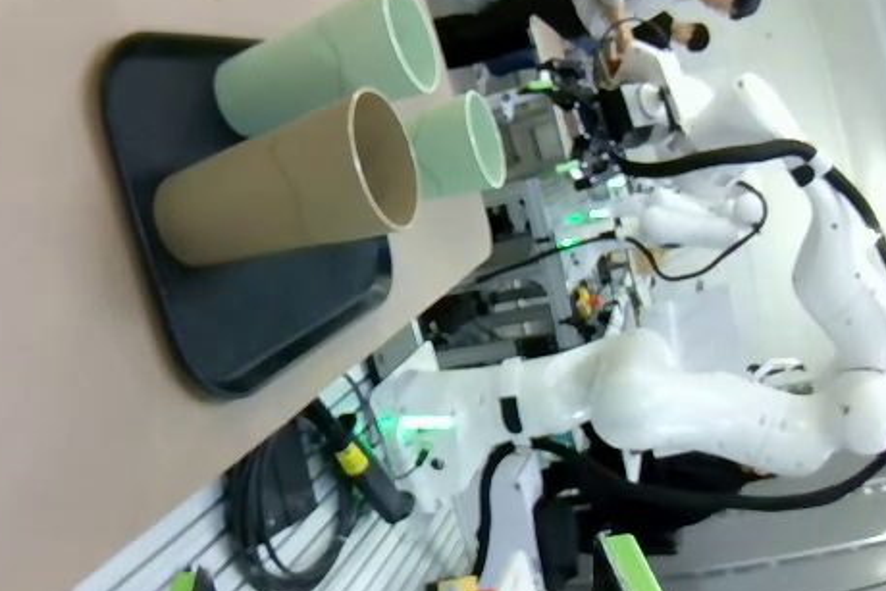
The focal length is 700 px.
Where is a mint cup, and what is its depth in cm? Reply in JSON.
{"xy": [374, 43], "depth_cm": 44.8}
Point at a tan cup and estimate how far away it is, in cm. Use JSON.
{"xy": [330, 178], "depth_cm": 37.4}
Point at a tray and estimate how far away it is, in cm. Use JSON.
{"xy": [245, 318], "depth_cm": 51.3}
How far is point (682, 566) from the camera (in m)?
3.795
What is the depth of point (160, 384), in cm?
42.6
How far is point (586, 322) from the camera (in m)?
2.395
